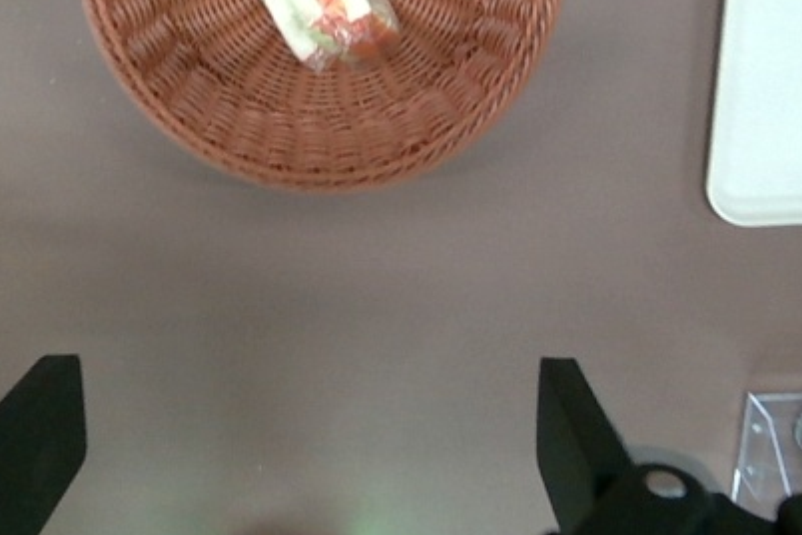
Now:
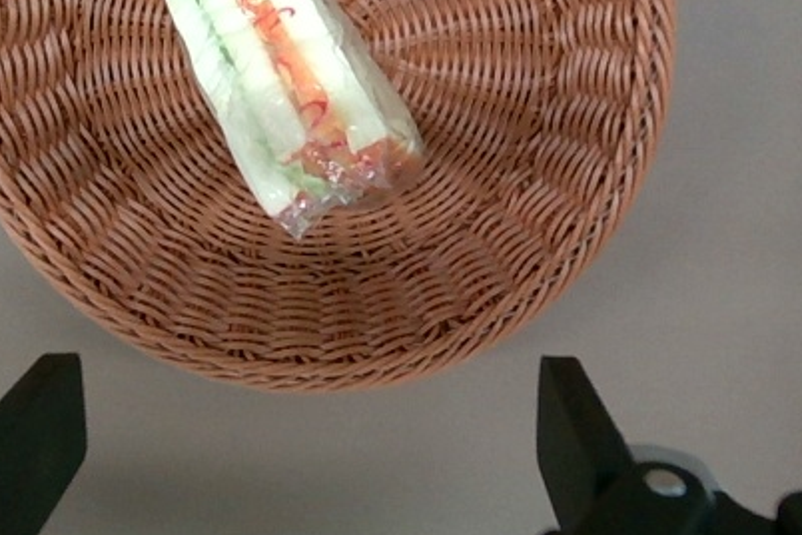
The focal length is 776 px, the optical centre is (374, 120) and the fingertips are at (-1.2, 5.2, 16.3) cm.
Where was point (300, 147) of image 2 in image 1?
[318, 18]
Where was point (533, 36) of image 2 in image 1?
out of view
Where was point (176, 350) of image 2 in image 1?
[235, 164]
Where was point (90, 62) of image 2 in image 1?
out of view
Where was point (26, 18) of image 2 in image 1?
out of view
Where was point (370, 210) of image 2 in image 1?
[364, 72]
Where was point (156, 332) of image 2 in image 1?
[222, 152]
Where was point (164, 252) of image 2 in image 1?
[223, 102]
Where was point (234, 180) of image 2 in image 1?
[270, 52]
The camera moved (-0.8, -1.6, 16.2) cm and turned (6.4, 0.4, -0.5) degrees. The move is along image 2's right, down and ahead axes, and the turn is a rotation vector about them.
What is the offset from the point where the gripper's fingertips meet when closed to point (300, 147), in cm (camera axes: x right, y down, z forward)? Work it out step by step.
In image 1: (318, 18)
Lens distortion: small
Corrected for the turn = (318, 18) rotated by (-6.4, -0.4, 0.5) degrees = (314, 105)
Shift in y = 105 - 147 = -42 px
Pixels from centre = 105 - 120 = -15 px
Depth = (focal length · move down - pixels from centre · move ahead) / shift = (776 · (-1.6) - (-15) · 16.2) / (-42) = (-1241.6 - (-243)) / (-42) = -998.6 / (-42) = 23.8 cm
Right of the camera = (x - centre x) · depth / focal length = (300 - 374) · 23.8 / 776 = -2.3 cm
Down from the camera = (y - centre y) · depth / focal length = (147 - 120) · 23.8 / 776 = 0.8 cm
Offset = (right, down, depth) - fingertips = (-2.3, 0.8, 23.8) - (-1.2, 5.2, 16.3) = (-1.1, -4.4, 7.5) cm
Between the fingers? no
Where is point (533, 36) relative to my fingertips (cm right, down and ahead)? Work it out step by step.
In image 1: out of view, so can't triangulate
Depth by eye ≈ 34.9 cm
Right of the camera = (x - centre x) · depth / focal length = (533 - 374) · 34.9 / 776 = 7.2 cm
Down from the camera = (y - centre y) · depth / focal length = (36 - 120) · 34.9 / 776 = -3.8 cm
Offset = (right, down, depth) - fingertips = (7.2, -3.8, 34.9) - (-1.2, 5.2, 16.3) = (8.4, -9.0, 18.6) cm
Between the fingers? no
